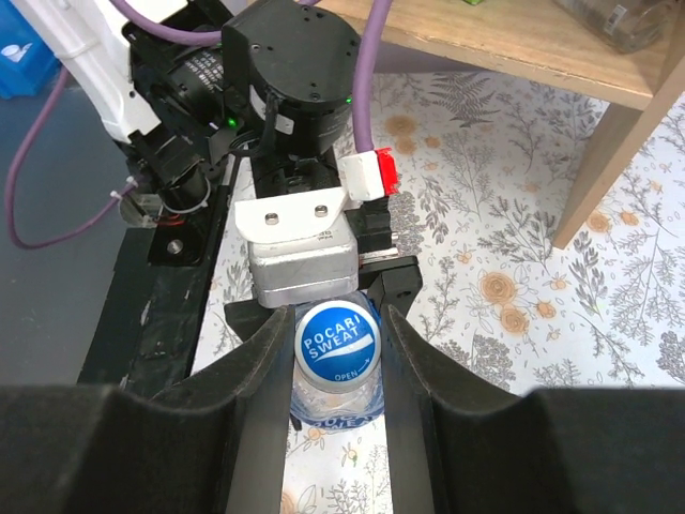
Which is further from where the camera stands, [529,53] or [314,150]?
[529,53]

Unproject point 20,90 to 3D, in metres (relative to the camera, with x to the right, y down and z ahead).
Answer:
(-0.542, -0.288, 0.700)

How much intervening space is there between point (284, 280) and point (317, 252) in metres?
0.017

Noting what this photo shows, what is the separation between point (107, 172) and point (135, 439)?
0.678 metres

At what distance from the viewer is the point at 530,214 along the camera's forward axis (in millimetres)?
523

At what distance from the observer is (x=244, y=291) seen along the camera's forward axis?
0.495 m

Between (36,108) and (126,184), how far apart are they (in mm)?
273

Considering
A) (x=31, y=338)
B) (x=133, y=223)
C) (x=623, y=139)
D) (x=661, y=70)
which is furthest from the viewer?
(x=133, y=223)

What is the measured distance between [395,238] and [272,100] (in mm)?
338

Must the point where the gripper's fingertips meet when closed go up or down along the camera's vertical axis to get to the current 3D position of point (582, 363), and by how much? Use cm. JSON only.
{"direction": "down", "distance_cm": 8.6}

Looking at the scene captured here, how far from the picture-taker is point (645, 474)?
3.2 centimetres

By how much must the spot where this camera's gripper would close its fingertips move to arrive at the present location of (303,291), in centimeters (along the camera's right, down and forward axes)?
(-1.4, -0.7, 1.7)

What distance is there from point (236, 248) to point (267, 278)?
0.381 metres

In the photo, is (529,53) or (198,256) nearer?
(529,53)

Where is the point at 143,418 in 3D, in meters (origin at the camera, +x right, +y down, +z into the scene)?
(-0.016, 0.012, 0.033)

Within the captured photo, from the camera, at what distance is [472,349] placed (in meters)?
0.445

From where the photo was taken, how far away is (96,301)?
50.5cm

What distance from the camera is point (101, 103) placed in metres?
0.401

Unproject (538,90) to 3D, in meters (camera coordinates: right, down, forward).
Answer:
(0.297, -0.259, 0.631)

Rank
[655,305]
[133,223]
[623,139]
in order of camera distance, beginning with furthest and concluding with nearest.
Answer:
[133,223] → [655,305] → [623,139]

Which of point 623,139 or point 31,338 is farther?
point 31,338

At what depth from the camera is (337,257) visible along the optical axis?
0.161 m

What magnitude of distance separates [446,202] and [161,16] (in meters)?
0.383

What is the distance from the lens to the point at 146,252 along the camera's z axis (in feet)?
1.750

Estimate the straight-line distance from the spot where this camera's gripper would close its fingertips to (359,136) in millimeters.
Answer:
70

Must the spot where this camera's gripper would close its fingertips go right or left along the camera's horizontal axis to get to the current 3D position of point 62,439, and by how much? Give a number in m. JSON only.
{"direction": "left", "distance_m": 0.020}

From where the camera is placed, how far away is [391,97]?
642 millimetres
